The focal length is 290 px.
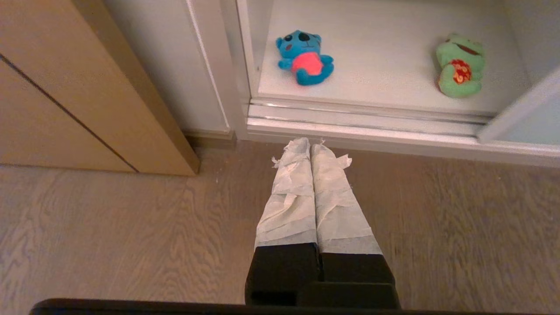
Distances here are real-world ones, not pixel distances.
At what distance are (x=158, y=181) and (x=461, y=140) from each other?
2.704 ft

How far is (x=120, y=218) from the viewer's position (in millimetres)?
733

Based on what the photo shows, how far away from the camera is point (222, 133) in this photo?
0.772 m

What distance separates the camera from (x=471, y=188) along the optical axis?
76.8 cm

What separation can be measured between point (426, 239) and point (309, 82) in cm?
50.8

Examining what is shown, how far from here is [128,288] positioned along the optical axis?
66.5 centimetres

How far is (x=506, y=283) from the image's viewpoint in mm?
670

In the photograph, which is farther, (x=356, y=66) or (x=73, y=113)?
(x=356, y=66)

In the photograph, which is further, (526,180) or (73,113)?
(526,180)

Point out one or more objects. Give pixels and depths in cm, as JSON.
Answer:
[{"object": "floor", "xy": [131, 241], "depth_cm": 71.0}]

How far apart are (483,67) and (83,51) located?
0.921 metres

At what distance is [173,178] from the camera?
78.0 cm

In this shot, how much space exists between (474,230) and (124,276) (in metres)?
0.875

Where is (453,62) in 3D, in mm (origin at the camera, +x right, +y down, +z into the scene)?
(464, -265, 756)

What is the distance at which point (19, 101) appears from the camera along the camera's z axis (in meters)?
0.489

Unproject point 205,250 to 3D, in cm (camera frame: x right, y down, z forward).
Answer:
(-18.4, 22.1, 70.0)

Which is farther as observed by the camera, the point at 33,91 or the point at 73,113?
the point at 73,113

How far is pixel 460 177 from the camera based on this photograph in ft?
2.565
